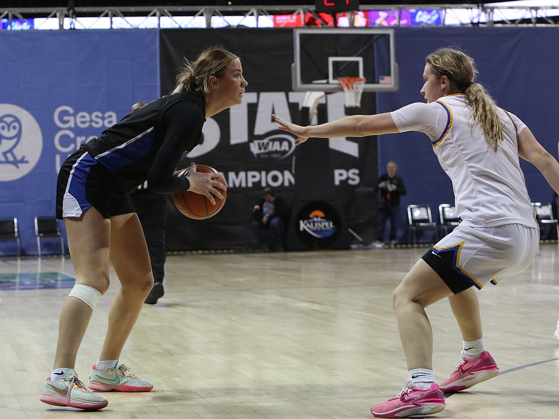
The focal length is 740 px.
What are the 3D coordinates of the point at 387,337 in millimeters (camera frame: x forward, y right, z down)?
(5340, 776, 923)

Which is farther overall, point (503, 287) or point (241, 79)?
point (503, 287)

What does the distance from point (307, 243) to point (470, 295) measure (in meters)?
11.1

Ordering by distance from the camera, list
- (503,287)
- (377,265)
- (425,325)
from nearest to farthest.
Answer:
(425,325)
(503,287)
(377,265)

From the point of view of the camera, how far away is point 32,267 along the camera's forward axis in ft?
40.5

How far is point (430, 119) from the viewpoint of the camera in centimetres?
329

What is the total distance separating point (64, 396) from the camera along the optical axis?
3.39 metres

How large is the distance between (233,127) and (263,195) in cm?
157

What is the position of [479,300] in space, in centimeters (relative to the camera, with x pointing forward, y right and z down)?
(741, 199, 91)

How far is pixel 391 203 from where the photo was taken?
15.6 m

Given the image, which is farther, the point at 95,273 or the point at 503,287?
the point at 503,287

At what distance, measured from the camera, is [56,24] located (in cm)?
1559

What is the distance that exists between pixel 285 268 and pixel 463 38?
25.8ft

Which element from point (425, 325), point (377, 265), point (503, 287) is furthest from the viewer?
point (377, 265)

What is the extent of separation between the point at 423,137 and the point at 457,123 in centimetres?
1300

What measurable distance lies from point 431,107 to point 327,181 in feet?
37.8

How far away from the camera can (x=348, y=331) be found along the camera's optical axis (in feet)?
18.6

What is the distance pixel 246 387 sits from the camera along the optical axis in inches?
154

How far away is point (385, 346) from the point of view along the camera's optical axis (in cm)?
501

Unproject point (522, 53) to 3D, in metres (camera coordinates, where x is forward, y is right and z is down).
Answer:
(16.55, 5.42, -3.47)

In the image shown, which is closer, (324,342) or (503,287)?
(324,342)

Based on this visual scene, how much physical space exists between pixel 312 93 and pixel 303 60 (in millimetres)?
1210

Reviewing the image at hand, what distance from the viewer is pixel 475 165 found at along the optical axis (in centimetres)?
329
